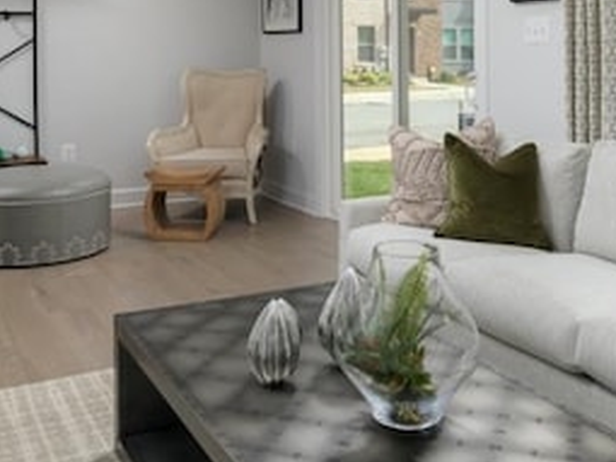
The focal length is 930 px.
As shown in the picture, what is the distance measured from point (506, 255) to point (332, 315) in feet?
4.85

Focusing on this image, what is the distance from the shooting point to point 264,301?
8.75 feet

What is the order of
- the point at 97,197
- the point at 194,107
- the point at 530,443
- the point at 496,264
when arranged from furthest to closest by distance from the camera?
the point at 194,107 → the point at 97,197 → the point at 496,264 → the point at 530,443

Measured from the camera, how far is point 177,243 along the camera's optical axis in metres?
5.75

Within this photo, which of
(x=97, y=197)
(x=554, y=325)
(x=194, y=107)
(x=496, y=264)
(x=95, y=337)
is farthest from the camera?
(x=194, y=107)

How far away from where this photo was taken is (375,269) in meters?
1.81

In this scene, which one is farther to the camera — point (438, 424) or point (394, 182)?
point (394, 182)

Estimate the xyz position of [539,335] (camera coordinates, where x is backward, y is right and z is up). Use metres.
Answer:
(-2.62, 0.66, -0.29)

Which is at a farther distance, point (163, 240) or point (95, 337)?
point (163, 240)

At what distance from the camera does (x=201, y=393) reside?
2.01 m

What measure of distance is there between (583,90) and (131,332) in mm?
2435

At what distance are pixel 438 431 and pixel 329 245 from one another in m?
3.91

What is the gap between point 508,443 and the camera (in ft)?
5.64

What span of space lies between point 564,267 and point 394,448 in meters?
1.44

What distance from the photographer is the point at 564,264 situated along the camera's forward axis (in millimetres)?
2996

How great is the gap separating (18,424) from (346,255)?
4.79 ft

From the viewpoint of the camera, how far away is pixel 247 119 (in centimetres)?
692

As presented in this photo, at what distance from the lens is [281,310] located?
6.82ft

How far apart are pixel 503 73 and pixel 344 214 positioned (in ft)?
4.58

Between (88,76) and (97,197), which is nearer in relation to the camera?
(97,197)

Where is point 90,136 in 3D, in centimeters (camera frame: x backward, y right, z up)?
(-701, -162, 71)

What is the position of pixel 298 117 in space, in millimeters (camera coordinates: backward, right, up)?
(-6934, -68, 847)

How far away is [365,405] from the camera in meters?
1.92
